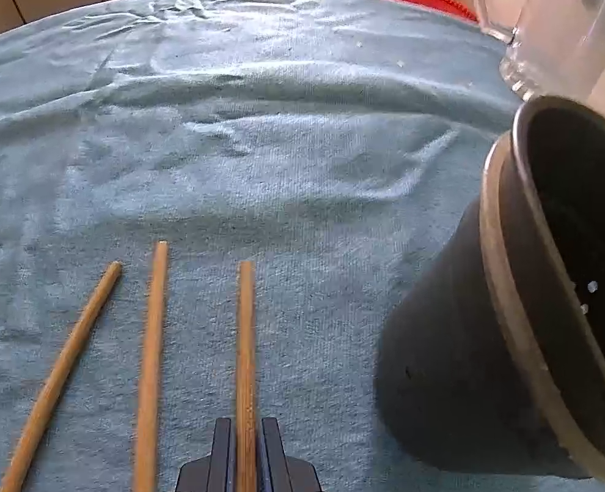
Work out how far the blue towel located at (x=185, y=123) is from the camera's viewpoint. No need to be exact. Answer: 189mm
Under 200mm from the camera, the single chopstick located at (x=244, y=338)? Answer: Yes
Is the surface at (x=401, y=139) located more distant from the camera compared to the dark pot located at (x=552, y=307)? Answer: Yes
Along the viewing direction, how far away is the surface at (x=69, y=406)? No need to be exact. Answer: 111mm
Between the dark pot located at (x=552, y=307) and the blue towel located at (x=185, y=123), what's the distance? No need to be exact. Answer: 189mm
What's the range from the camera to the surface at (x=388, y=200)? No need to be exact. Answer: 171mm
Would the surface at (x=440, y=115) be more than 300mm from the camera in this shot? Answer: No
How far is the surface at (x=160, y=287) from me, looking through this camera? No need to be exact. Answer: 138mm
